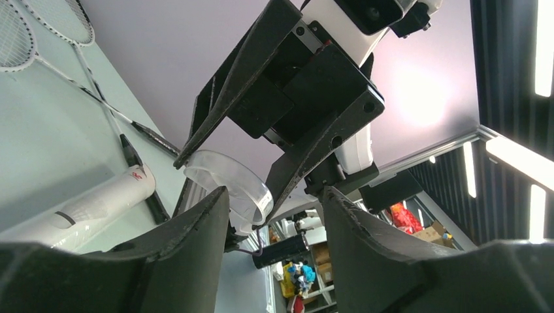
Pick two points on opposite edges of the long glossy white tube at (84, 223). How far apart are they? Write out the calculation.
Real size: about 5.9 cm
Edges: (71, 198), (92, 238)
Apparent size = sqrt((92 - 71)^2 + (238 - 198)^2) = 45 px
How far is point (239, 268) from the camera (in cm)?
90.1
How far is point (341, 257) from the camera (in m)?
0.10
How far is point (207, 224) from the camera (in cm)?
10.3
